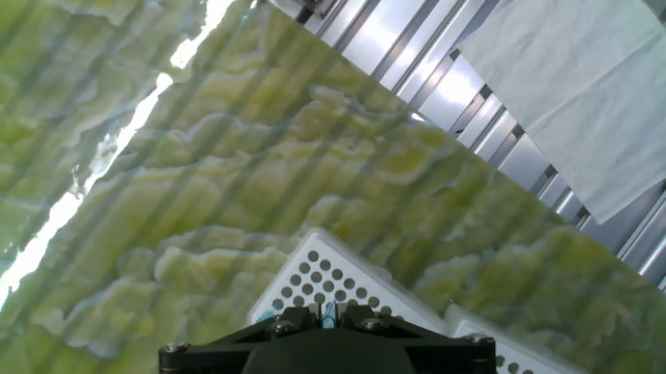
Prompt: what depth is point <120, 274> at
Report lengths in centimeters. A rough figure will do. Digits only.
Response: 40

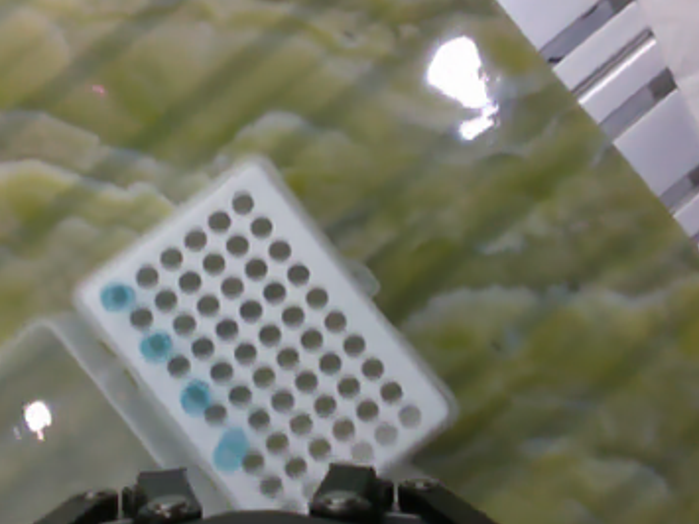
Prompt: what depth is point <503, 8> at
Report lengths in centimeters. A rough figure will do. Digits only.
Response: 38

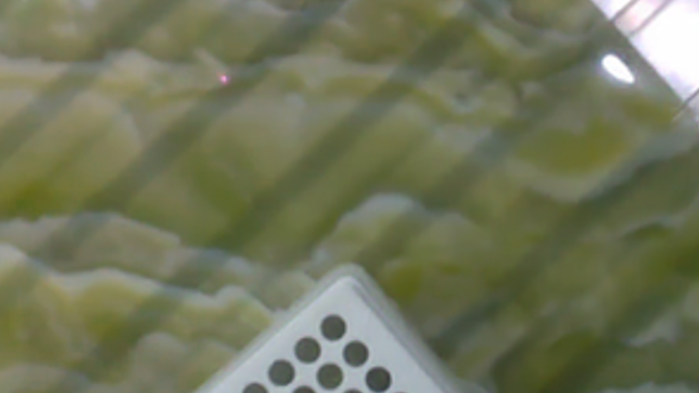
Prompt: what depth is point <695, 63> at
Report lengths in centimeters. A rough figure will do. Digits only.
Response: 38

